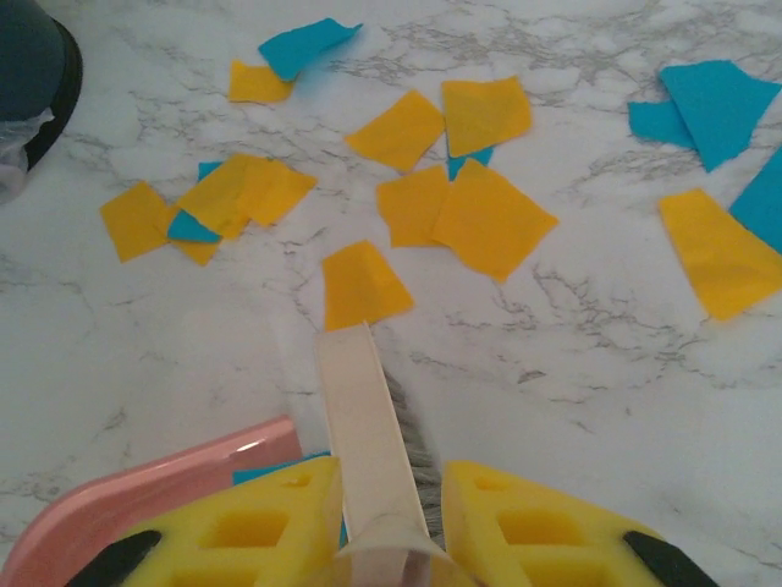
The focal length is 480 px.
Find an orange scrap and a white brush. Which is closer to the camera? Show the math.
Orange scrap: pixel (361, 285), depth ≈ 27.8 cm
White brush: pixel (362, 404), depth ≈ 15.2 cm
Compare the depths: 15.2 < 27.8
Closer to the camera: white brush
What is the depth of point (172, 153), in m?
0.335
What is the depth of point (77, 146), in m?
0.349
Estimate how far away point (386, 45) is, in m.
0.353
